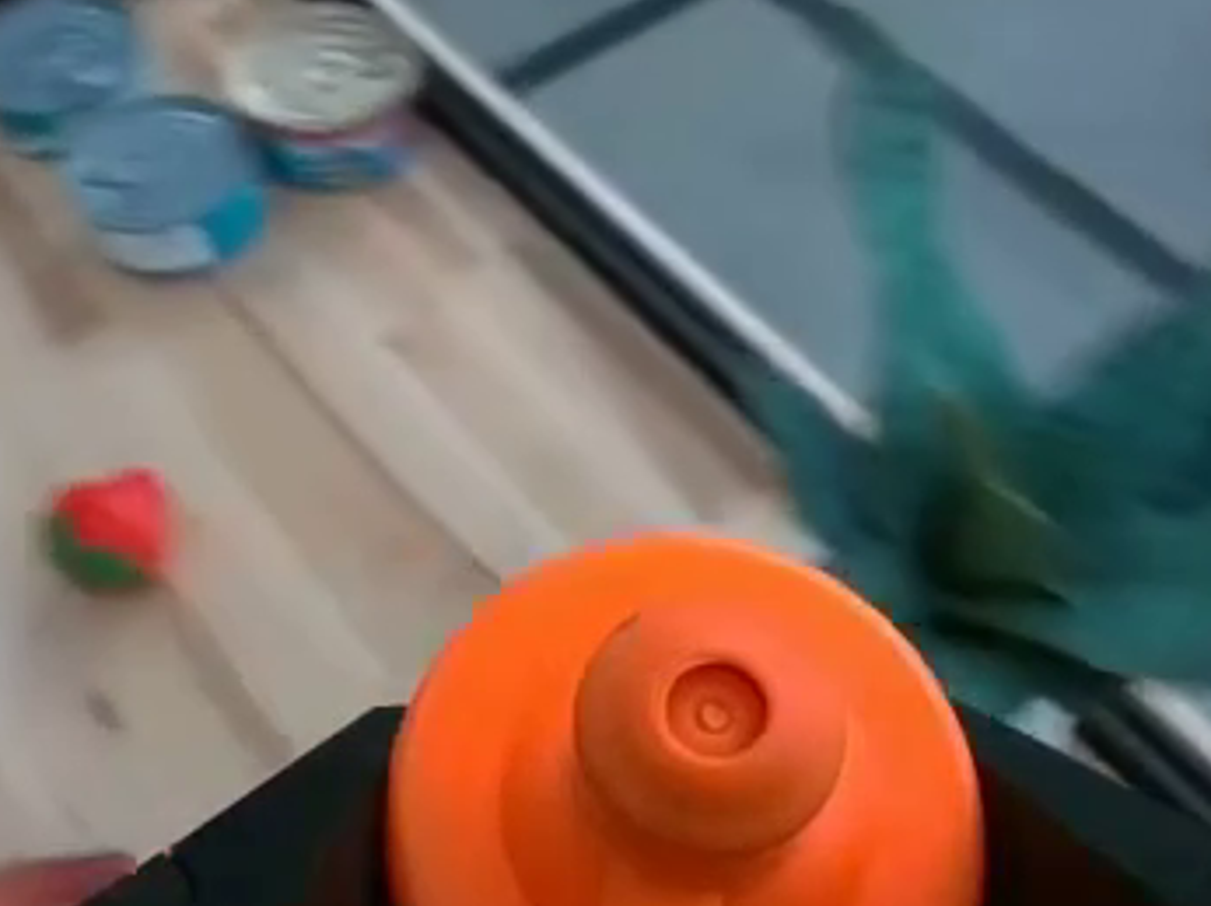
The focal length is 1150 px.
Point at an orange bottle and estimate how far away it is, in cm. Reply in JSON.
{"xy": [691, 806], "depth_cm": 7.3}
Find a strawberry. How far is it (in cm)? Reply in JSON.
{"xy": [106, 526], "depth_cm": 42.1}
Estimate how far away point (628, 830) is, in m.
0.08
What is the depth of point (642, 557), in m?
0.09
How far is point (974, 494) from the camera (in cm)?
27.6
